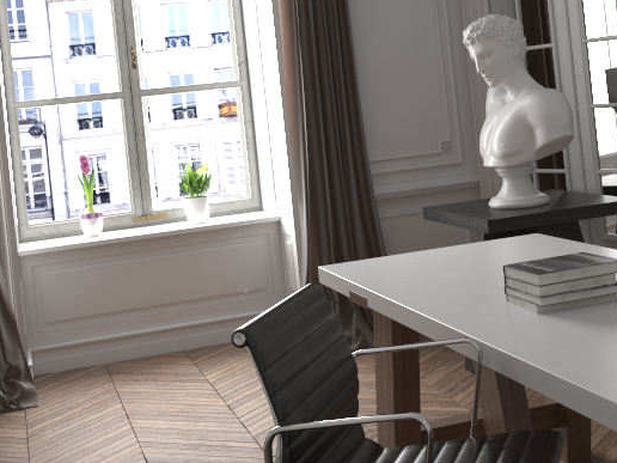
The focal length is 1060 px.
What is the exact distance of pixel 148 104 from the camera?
30.0 ft

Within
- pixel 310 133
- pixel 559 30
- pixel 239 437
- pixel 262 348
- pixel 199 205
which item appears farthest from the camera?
pixel 199 205

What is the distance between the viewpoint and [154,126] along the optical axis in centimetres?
918

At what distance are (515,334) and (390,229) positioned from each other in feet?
11.4

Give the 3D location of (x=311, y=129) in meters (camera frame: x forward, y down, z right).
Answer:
(5.77, -0.56, 0.02)

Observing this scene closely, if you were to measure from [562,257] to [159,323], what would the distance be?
3.54 metres

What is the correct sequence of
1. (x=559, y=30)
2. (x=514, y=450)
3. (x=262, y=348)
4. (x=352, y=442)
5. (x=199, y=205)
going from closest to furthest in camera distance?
1. (x=262, y=348)
2. (x=514, y=450)
3. (x=352, y=442)
4. (x=559, y=30)
5. (x=199, y=205)

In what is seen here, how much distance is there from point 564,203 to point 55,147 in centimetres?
526

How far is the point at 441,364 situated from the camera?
5297mm

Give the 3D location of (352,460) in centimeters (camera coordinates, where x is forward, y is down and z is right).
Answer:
(254, 52, 10)

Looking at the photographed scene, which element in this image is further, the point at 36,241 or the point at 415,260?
the point at 36,241

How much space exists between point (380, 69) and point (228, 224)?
4.08ft

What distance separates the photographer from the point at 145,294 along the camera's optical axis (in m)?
6.09

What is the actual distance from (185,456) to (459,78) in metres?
2.85

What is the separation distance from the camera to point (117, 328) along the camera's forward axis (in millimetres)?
6072

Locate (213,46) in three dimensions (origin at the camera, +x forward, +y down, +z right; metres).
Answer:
(9.19, -1.62, -0.84)

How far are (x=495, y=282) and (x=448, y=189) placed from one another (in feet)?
9.48

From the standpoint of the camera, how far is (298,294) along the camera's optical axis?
251 cm

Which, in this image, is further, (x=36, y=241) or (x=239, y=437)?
(x=36, y=241)

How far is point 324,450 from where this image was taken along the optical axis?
7.92ft

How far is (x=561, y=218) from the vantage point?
477 centimetres

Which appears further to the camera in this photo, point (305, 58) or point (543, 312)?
point (305, 58)

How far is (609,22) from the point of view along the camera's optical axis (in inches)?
202
